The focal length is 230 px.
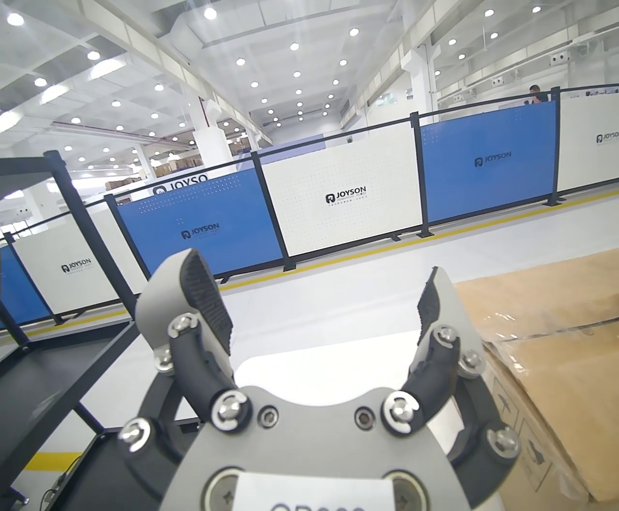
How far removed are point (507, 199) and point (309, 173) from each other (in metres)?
2.03

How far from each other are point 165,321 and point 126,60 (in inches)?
252.04

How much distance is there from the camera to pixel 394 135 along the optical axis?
2080mm

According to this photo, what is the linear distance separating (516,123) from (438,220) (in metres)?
1.13

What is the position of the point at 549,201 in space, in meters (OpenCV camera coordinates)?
(2.475, -0.577, 2.279)

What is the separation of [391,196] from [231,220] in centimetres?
158.5

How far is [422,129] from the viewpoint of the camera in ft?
6.78

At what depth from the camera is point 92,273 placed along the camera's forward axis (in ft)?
7.58

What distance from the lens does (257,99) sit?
622.2 cm

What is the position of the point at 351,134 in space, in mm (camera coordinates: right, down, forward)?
(335, -1107, 2088)

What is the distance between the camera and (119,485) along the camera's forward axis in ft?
1.61

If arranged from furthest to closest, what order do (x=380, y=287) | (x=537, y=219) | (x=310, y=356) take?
(x=537, y=219) > (x=380, y=287) > (x=310, y=356)

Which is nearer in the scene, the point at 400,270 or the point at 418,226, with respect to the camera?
the point at 400,270

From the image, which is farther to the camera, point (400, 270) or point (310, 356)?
point (400, 270)

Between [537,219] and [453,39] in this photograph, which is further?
[453,39]

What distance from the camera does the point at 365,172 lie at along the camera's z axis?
86.17 inches

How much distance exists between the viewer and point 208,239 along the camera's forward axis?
228.7 cm

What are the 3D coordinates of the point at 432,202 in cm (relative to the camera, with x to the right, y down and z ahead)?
(118.0, -53.4, 230.5)

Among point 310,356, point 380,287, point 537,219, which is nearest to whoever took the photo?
point 310,356

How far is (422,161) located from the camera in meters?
2.17

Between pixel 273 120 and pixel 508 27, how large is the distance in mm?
6038

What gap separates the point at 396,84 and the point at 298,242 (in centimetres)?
646.0

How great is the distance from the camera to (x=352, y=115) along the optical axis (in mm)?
6523
